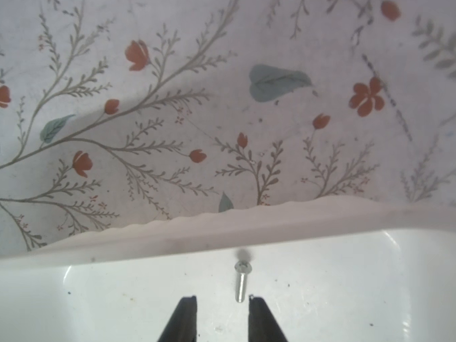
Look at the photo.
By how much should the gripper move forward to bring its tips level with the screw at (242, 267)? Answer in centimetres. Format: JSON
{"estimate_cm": 3.7}
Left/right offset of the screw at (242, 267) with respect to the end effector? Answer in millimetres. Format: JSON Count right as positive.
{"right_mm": 12}
